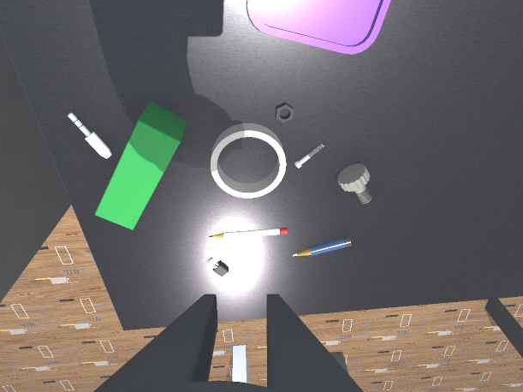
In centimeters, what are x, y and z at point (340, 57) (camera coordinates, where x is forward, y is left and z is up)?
(38.0, -8.7, 15.2)

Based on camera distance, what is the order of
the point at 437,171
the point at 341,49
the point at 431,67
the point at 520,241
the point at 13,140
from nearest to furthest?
the point at 341,49
the point at 431,67
the point at 437,171
the point at 520,241
the point at 13,140

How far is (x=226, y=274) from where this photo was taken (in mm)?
543

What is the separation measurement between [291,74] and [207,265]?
0.307 m

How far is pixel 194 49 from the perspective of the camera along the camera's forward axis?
0.366 meters

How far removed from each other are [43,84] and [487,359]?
2479 millimetres

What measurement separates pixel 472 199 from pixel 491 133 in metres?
0.101

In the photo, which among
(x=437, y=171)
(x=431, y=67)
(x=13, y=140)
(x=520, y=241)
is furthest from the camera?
(x=13, y=140)

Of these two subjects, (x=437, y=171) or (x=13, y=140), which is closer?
(x=437, y=171)

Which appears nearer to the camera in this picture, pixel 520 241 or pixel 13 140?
pixel 520 241

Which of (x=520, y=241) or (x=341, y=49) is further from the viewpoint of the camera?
(x=520, y=241)

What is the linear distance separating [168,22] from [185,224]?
0.256m

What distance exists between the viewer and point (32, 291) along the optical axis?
1.480m

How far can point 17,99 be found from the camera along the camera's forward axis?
778 mm

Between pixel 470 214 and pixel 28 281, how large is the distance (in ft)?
5.335

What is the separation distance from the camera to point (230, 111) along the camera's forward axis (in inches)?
15.91

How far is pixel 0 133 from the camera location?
2.349 feet

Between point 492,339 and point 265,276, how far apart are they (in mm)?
1950

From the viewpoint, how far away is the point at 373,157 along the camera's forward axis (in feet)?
1.471

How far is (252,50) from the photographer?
1.214 feet

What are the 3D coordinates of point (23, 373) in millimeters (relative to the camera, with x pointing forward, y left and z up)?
(1781, 1229, -918)

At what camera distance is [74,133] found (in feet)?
1.330

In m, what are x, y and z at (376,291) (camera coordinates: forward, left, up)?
(0.587, -0.196, -0.162)
